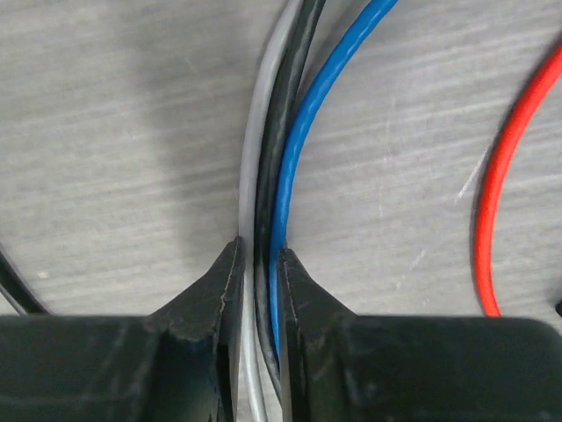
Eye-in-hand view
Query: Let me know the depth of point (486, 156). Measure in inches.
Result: That's 5.6 in.
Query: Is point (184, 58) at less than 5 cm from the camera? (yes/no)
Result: no
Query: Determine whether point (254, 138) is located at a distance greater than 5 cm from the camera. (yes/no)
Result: yes
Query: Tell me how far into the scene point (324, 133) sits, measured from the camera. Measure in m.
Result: It's 0.136 m away.
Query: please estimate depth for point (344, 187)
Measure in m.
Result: Close to 0.144 m.
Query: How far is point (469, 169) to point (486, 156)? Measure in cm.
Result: 0.7 cm
